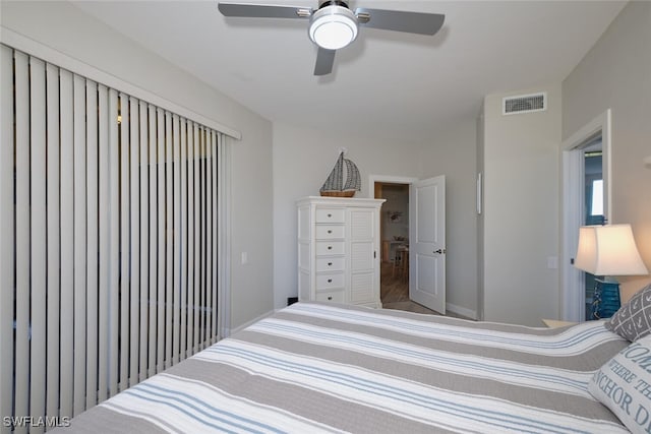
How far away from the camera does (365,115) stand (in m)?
3.43

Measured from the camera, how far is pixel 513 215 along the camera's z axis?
9.10 ft

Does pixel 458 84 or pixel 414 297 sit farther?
pixel 414 297

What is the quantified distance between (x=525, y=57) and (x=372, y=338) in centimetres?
242

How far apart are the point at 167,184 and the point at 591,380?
2671mm

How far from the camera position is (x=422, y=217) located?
4.19 meters

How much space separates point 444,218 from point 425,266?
817 mm

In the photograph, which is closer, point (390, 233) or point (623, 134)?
point (623, 134)

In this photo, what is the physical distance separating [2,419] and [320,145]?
363 cm

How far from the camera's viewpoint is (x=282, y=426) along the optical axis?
2.52ft

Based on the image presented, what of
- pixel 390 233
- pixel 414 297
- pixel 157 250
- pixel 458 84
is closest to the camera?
pixel 157 250

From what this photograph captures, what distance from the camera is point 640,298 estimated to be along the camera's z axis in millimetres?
1103

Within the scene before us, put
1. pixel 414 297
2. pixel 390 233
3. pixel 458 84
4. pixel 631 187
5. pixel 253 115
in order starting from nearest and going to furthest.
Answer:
pixel 631 187 → pixel 458 84 → pixel 253 115 → pixel 414 297 → pixel 390 233

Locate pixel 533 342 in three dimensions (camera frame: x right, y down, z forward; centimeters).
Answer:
(94, 56, 128)

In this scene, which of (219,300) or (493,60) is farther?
(219,300)

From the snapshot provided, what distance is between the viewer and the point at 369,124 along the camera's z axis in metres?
3.76

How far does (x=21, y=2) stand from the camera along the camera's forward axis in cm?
146

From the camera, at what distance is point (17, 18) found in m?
1.43

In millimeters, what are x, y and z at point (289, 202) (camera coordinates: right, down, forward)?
(-488, -193, 3830)

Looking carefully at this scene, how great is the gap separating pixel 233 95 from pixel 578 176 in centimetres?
332

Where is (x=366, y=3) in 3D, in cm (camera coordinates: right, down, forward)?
(24, -127, 168)

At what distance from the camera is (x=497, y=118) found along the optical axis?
2.81 m

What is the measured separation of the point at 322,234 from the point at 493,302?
75.4 inches
